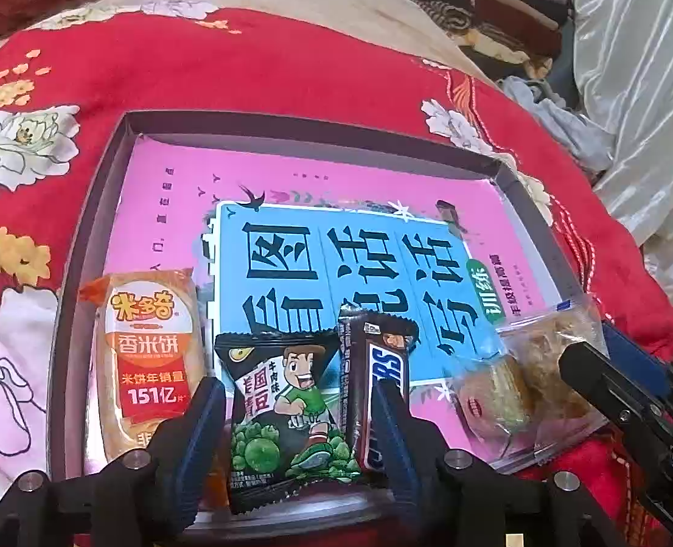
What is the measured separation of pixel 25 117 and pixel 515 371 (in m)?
0.350

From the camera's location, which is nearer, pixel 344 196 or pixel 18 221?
pixel 18 221

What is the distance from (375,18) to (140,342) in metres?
0.835

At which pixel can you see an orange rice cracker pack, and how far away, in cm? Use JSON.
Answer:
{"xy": [148, 355], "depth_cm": 12.0}

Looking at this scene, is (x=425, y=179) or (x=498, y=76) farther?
(x=498, y=76)

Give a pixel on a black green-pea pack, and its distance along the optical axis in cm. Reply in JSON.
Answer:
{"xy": [288, 415], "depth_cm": 12.1}

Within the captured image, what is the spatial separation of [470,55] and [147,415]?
1672 millimetres

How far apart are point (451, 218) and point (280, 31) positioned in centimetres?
35.3

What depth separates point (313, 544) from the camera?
0.114m

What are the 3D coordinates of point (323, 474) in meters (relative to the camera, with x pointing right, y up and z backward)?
(-0.003, -0.070, -0.117)

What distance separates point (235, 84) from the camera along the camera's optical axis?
0.301m

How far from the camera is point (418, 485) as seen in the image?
7.1cm

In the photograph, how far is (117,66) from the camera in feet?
0.872

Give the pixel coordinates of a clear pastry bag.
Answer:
[529, 379]

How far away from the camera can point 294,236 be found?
0.210 m

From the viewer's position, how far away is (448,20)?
120.8 centimetres

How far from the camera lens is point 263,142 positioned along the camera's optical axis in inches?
9.45

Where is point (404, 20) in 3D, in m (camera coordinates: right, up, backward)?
(0.175, 0.602, -0.740)

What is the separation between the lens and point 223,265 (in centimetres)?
18.5

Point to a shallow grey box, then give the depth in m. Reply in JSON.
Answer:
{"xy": [86, 263], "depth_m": 0.140}

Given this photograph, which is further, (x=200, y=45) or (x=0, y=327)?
(x=200, y=45)
